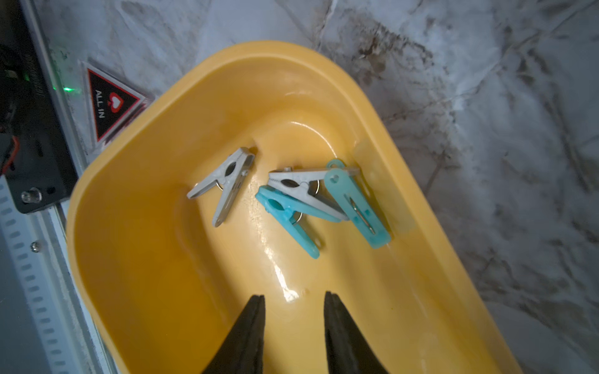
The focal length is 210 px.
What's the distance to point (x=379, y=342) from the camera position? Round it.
About 14 centimeters
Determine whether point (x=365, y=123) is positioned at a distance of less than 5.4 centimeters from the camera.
No
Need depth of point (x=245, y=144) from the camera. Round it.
About 15 centimeters
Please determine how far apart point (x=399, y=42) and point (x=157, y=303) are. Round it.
About 21 centimeters
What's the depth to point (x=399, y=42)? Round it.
About 12 centimeters
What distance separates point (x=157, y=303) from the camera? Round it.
About 13 centimeters
